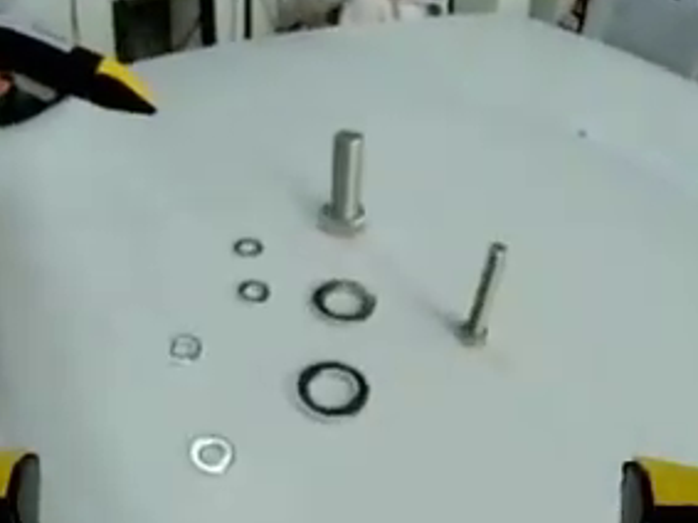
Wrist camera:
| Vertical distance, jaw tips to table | 3 inches |
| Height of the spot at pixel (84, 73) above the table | 4 inches |
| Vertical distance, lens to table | 8 inches |
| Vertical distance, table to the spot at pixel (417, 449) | 0 inches |
